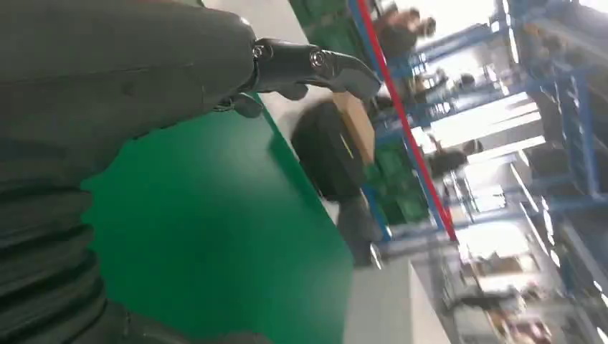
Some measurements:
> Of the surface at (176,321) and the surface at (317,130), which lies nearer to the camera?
It's the surface at (176,321).
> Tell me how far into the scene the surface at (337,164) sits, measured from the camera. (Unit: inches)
Its depth is about 31.5 in.
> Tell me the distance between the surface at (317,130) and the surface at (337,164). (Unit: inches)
Looks like 4.1 in.
